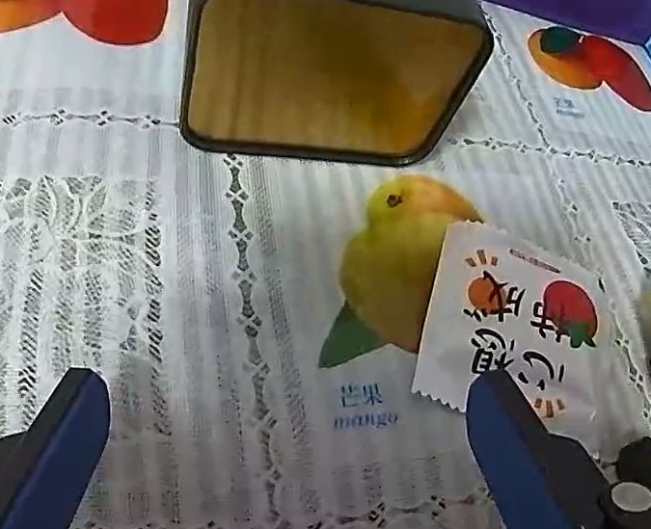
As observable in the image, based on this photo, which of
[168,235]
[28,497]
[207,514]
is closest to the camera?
[28,497]

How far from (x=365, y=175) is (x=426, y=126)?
2.6 centimetres

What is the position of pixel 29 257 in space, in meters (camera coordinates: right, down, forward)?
(-0.078, -0.001, 0.143)

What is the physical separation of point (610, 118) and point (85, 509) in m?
0.259

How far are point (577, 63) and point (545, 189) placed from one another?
9.9 centimetres

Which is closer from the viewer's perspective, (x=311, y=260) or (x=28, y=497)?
(x=28, y=497)

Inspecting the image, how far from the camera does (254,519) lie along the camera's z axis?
12.7 cm

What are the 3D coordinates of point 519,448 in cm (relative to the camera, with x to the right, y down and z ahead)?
(3.2, 3.1, 9.1)

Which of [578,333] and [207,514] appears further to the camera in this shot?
[578,333]

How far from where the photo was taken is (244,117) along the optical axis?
167 millimetres

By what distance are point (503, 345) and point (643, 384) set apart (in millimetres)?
60

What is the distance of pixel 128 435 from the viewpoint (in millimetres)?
128

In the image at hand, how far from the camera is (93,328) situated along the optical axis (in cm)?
13.9

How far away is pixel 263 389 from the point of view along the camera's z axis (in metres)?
0.143

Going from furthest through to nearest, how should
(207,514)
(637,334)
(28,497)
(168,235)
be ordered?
(637,334) → (168,235) → (207,514) → (28,497)

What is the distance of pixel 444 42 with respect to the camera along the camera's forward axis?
14.7 cm

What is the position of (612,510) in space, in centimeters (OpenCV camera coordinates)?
(4.1, 3.5, 7.2)

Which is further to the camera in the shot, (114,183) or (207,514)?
(114,183)

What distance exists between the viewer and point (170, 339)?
143 mm

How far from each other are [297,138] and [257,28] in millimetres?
44

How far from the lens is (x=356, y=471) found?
138 millimetres

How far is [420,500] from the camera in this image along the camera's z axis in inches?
5.44

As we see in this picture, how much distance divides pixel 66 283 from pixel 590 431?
0.505ft
